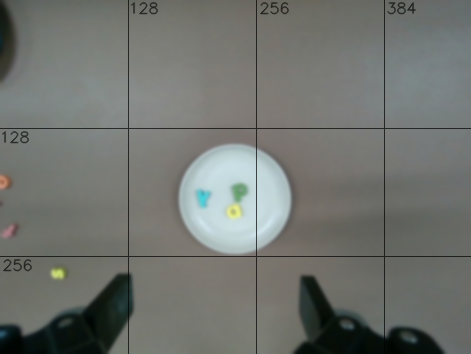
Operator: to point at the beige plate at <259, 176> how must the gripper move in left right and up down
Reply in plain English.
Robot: 2.1 inches right and 0.9 inches up to line up with the beige plate at <259, 176>.
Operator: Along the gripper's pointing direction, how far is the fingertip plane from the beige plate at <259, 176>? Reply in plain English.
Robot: The beige plate at <259, 176> is 14.0 inches ahead.
